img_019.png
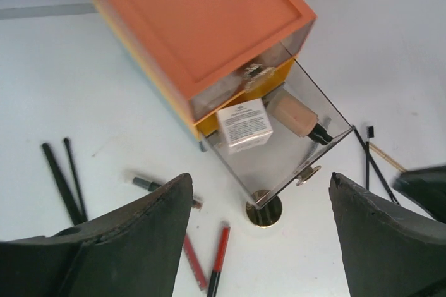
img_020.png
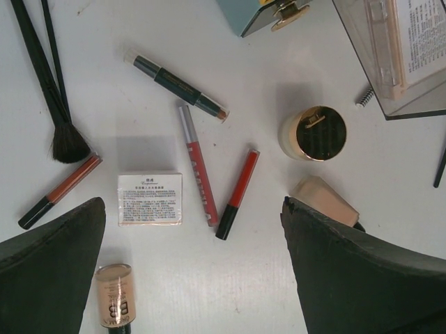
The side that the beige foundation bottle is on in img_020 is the left.
